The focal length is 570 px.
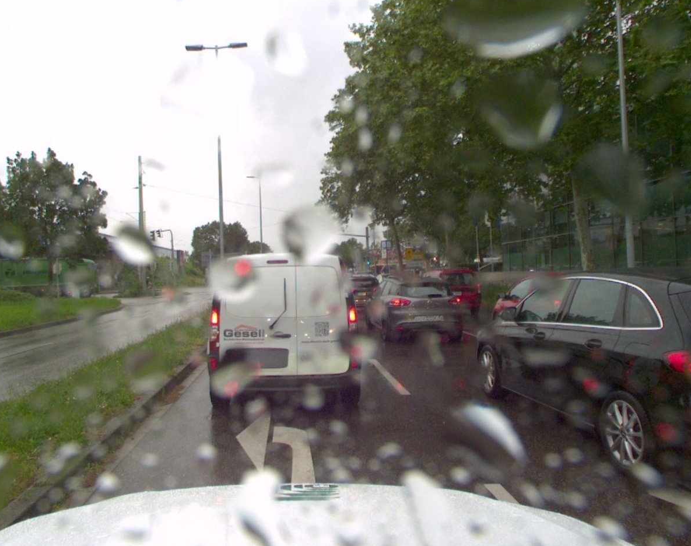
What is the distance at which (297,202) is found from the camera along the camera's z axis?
20.0ft

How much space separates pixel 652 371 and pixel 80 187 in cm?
3135

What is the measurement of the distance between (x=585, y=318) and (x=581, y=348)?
0.64 meters

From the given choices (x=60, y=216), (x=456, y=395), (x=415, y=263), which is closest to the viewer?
(x=456, y=395)

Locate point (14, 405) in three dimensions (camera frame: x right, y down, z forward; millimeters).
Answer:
(-3815, 1503, 6121)

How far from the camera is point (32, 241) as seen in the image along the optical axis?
109 ft

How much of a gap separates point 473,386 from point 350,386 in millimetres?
6470

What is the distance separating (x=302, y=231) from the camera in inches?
243

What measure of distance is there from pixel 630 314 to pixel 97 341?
13.1 metres

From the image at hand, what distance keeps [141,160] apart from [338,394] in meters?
50.5

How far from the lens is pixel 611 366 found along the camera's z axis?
14.5 feet

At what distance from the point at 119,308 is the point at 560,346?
99.2 ft

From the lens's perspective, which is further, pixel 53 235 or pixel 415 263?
pixel 415 263

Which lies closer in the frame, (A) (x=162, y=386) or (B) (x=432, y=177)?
(A) (x=162, y=386)

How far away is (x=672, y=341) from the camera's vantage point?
408 centimetres

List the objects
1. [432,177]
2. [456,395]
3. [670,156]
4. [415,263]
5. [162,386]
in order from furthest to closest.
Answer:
[415,263], [432,177], [670,156], [456,395], [162,386]

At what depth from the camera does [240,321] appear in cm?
607

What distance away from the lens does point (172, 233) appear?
5366 centimetres

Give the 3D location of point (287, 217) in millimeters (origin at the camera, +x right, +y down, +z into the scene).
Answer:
(-672, -604, 6144)

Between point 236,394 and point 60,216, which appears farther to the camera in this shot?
point 60,216

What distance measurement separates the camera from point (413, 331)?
12367 millimetres

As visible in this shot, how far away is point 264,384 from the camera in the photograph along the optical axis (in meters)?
5.98

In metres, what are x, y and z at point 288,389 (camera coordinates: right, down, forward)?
(-0.64, 1.23, 6.04)
